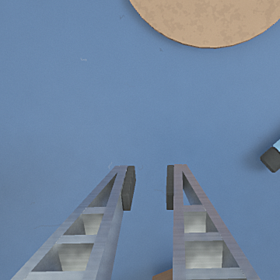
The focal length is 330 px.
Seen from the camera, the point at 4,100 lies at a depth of 0.193 metres.
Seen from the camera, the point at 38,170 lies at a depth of 0.193 metres.
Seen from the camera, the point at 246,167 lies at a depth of 0.174 metres.
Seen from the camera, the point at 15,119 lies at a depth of 0.193 metres.
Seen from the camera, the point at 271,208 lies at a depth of 0.174 metres.
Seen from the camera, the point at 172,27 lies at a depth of 0.170 metres.
